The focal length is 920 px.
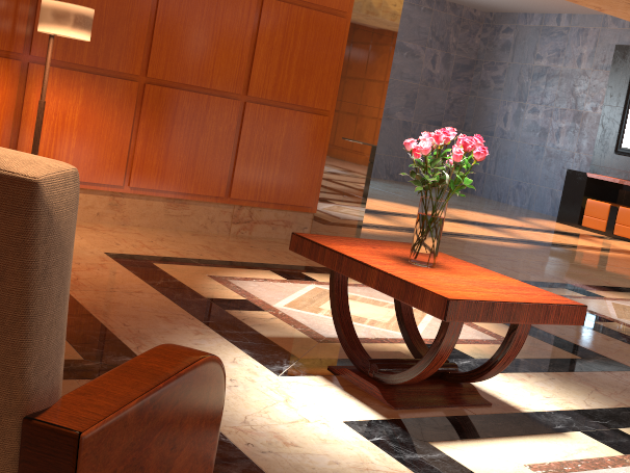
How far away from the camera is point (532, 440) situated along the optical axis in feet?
11.6

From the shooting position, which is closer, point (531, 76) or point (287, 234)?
point (287, 234)

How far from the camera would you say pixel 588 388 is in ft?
14.6

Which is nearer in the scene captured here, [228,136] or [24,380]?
[24,380]

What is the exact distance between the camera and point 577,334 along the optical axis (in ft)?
18.8

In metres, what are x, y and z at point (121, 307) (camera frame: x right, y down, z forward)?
(-0.92, 0.34, 4.52)

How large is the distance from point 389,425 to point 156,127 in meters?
3.94

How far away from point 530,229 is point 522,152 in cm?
422

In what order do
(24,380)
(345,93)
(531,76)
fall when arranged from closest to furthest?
(24,380) < (345,93) < (531,76)

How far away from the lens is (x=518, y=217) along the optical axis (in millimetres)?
13865

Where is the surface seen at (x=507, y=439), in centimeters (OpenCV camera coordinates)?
(74, 78, 350)

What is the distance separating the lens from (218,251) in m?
6.50

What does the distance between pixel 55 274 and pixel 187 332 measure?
113 inches

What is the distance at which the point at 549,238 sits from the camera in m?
11.5

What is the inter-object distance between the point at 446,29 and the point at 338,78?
10153 millimetres

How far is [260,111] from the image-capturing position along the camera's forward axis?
7177mm

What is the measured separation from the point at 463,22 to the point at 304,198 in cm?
1074

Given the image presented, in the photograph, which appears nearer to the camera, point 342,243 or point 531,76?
point 342,243

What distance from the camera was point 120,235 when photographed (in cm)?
644

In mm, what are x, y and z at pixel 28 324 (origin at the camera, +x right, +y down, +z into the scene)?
(-427, 132, 1428)

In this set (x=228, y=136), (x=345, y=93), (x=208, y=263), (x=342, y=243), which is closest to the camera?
(x=342, y=243)

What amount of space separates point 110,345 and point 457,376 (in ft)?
4.76

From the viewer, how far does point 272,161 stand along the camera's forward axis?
732 centimetres
